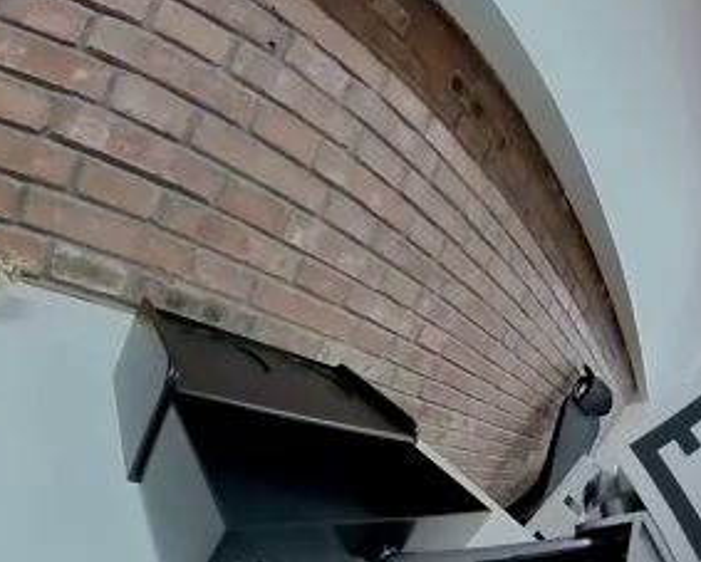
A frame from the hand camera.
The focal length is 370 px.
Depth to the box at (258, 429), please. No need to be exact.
23 cm

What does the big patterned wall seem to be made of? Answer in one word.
Brick

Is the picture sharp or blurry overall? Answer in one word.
Blurry

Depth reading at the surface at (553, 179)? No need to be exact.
102 cm

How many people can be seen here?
None are visible

